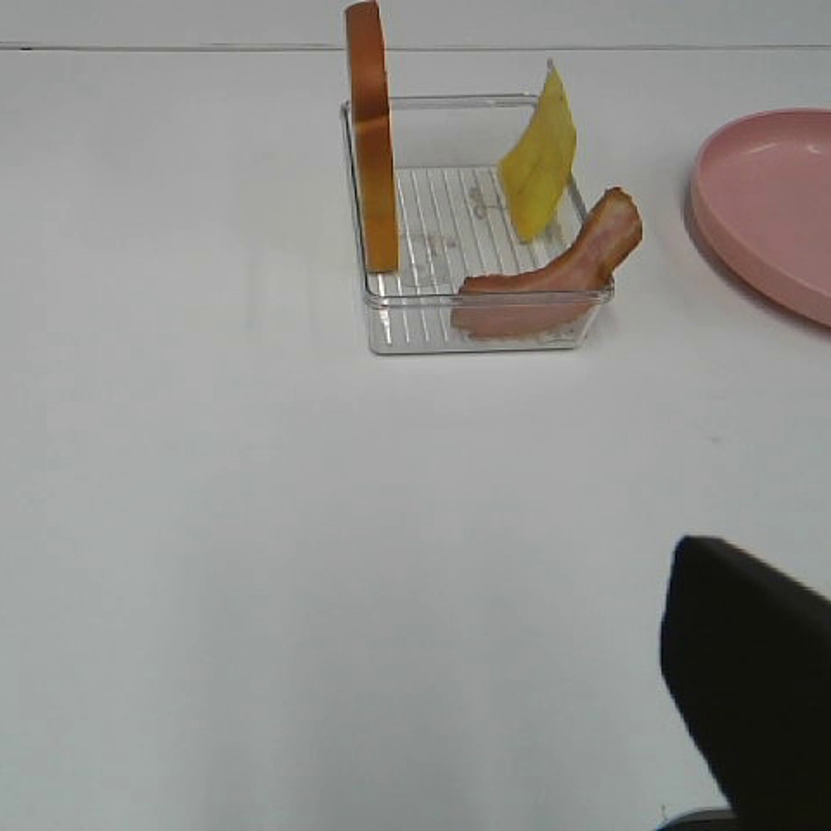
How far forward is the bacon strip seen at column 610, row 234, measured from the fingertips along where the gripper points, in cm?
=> 34.4 cm
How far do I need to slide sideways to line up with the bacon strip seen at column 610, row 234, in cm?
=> right 15.7 cm
